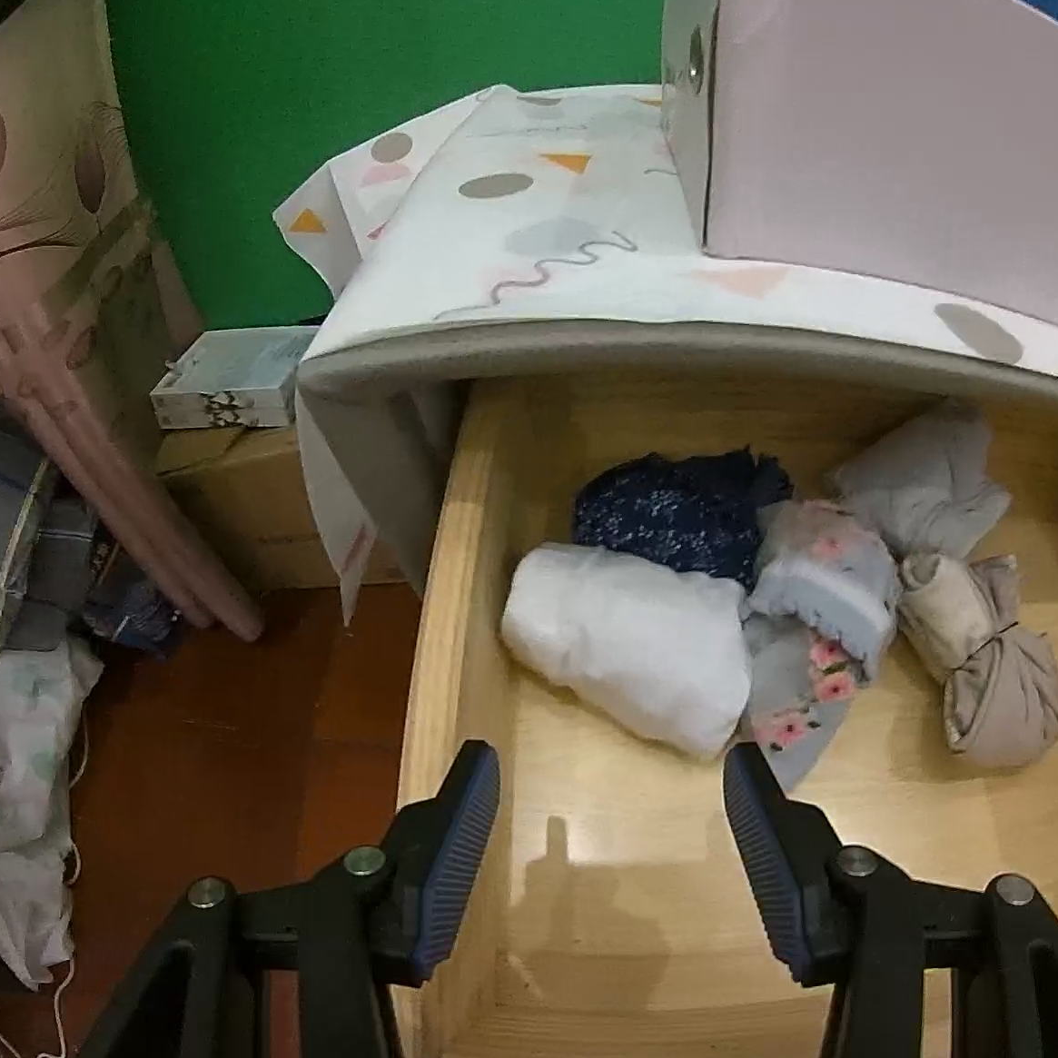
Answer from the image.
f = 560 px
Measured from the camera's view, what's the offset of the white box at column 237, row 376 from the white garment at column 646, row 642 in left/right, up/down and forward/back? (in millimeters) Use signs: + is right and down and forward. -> (-403, -250, 257)
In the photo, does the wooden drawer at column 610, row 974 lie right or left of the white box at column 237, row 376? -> right
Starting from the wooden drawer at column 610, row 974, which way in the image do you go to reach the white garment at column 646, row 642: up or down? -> up
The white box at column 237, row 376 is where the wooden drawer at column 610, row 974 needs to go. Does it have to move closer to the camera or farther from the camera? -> farther
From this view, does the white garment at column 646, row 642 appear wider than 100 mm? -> No
